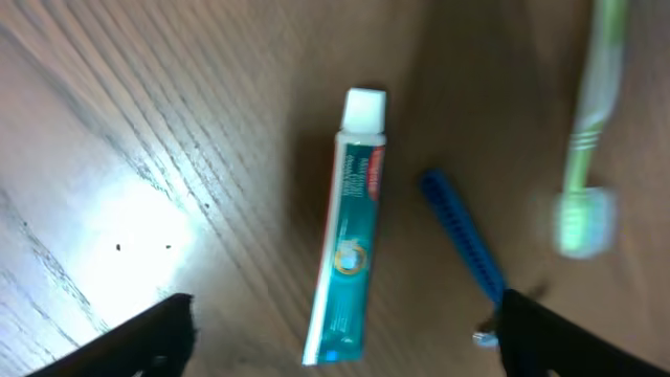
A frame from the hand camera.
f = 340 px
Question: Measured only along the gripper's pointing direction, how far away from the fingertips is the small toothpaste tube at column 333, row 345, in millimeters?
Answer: 56

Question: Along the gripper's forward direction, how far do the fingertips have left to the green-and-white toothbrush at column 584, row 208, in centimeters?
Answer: 8.9

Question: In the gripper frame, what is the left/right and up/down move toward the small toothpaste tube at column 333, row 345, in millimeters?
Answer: left 2 / down 83

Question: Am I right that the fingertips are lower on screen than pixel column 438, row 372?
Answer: no

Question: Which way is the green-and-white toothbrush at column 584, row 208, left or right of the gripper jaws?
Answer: right

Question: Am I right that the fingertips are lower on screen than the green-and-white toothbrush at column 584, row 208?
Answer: yes

